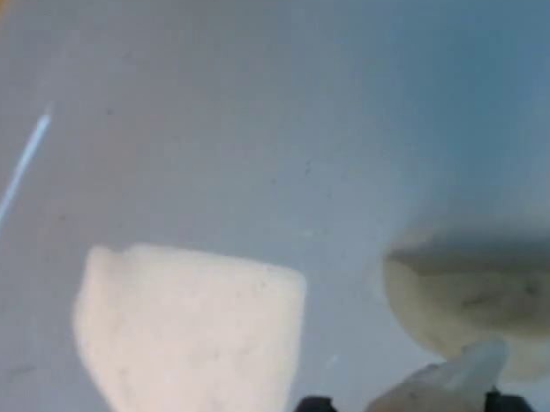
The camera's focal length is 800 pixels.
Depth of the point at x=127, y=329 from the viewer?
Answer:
approx. 18.9 centimetres
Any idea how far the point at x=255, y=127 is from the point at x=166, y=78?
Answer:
approx. 2.1 centimetres
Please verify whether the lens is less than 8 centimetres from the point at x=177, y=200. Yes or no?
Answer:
no
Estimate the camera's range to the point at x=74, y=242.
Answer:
approx. 18.5 centimetres
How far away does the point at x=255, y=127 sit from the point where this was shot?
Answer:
approx. 18.2 centimetres
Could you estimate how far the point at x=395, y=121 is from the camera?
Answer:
approx. 18.2 centimetres
